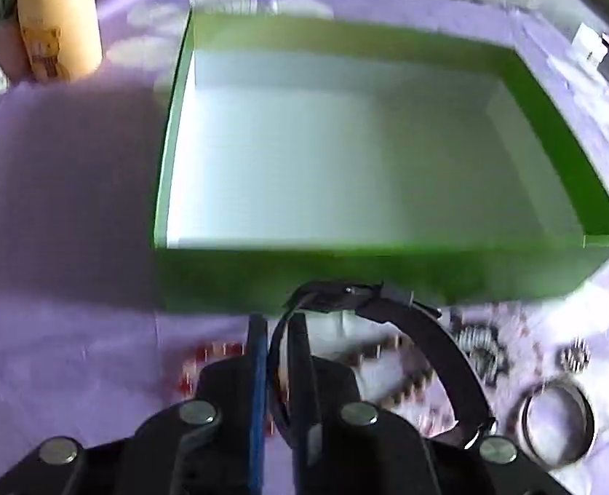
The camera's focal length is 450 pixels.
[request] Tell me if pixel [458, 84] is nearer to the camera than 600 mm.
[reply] yes
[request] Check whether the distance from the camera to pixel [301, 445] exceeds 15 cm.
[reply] no
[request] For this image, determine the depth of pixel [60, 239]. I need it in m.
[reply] approx. 0.251 m
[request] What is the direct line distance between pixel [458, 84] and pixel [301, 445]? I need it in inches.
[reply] approx. 14.3 in
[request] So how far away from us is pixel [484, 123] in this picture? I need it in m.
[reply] approx. 0.373 m
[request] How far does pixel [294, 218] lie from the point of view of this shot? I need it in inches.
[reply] approx. 11.3 in
